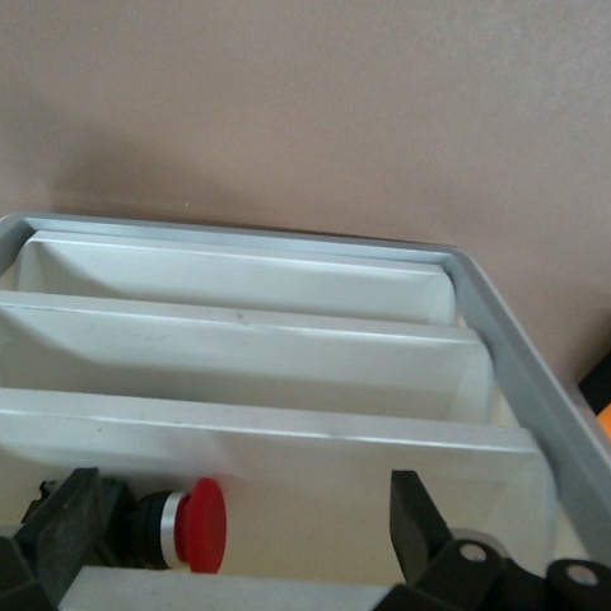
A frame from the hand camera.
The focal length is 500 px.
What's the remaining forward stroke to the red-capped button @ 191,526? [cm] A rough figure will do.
Around 2 cm.
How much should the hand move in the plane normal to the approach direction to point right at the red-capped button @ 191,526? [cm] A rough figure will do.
2 cm left and 2 cm down.
